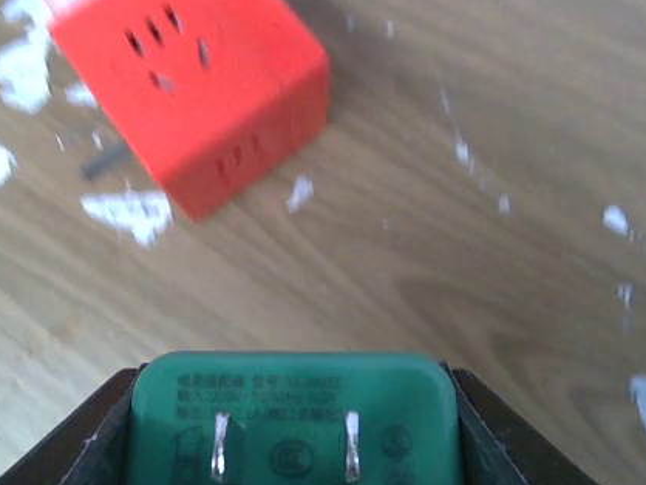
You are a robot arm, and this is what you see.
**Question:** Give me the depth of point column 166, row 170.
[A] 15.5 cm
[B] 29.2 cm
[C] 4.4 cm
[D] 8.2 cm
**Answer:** A

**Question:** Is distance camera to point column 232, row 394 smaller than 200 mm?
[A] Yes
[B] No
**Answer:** A

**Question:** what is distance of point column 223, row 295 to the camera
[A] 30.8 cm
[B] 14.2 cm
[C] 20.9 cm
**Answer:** C

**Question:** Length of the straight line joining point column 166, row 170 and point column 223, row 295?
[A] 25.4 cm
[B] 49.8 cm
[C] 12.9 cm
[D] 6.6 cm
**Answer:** D

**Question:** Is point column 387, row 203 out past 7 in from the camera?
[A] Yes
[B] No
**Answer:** A

